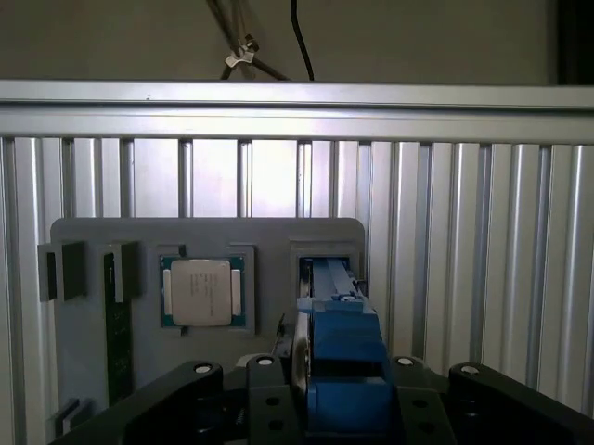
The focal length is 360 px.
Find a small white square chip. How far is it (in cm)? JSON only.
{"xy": [200, 282], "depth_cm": 22.3}
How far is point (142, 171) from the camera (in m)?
0.241
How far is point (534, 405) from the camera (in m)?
0.084
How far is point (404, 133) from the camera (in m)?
0.239
